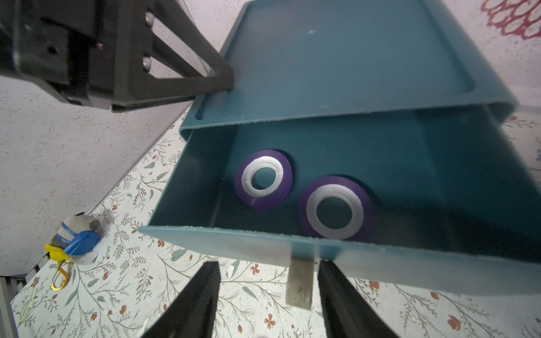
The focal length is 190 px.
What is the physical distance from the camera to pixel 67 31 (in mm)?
85

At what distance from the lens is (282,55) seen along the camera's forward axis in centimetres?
16.6

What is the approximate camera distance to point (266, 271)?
0.933 feet

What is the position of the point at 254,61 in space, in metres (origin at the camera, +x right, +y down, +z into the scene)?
(-0.013, -0.088, 0.172)

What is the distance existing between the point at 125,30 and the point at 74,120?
0.54 metres

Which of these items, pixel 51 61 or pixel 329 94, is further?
pixel 329 94

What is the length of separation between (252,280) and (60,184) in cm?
53.8

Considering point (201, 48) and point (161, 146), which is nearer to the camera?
point (201, 48)

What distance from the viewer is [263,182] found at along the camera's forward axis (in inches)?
6.45

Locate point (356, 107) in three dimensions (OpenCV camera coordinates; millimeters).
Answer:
(51, -32, 111)

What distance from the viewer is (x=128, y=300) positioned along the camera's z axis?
31.7cm

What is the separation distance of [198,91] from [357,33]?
0.13 meters

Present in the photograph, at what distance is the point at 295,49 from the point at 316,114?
81 millimetres

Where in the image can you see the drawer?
(234, 242)

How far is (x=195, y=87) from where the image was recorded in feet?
0.42

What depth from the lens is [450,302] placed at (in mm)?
214

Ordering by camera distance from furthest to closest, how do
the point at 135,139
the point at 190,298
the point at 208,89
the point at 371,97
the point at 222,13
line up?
the point at 135,139 → the point at 222,13 → the point at 208,89 → the point at 371,97 → the point at 190,298

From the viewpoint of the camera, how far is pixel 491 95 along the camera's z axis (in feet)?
0.28
